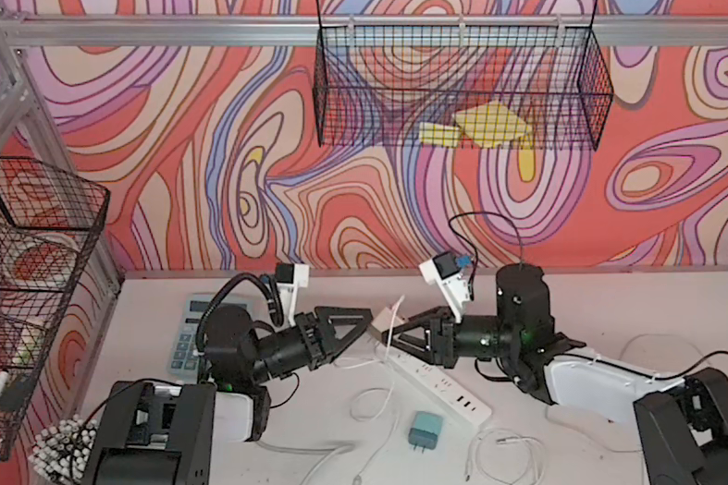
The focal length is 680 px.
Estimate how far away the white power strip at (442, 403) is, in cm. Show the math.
Physical span ~ 14.5 cm
Endpoints: (396, 403), (488, 403)
Span in the image = 488 - 396 = 92 px
Distance from the camera = focal length * physical span / span in the image = 680 * 14.5 / 92 = 107.2 cm
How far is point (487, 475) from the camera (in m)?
0.973
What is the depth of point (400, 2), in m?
0.912
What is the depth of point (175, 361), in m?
1.091
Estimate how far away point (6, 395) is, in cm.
74.3
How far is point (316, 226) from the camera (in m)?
1.192
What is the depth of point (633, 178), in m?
1.131
